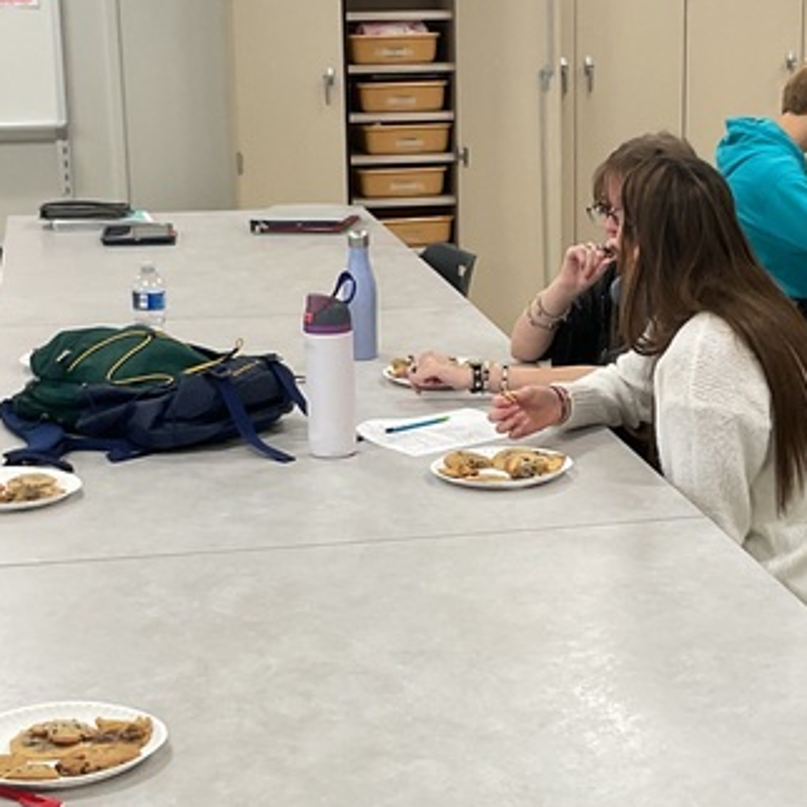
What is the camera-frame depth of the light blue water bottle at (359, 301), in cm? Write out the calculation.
Opposite edges: (349, 229), (373, 361)
True size across the view ≈ 25.9 cm
Size in pixels = sqrt((373 - 349)^2 + (361 - 229)^2) = 134 px
Focal length ≈ 2150 px
Depth = focal length * true size / size in pixels = 2150 * 25.9 / 134 = 415.6 cm
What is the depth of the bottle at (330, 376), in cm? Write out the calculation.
Opposite edges: (325, 294), (332, 460)
True size across the view ≈ 26.6 cm
Size in pixels = sqrt((332 - 325)^2 + (460 - 294)^2) = 166 px
Depth = focal length * true size / size in pixels = 2150 * 26.6 / 166 = 344.5 cm
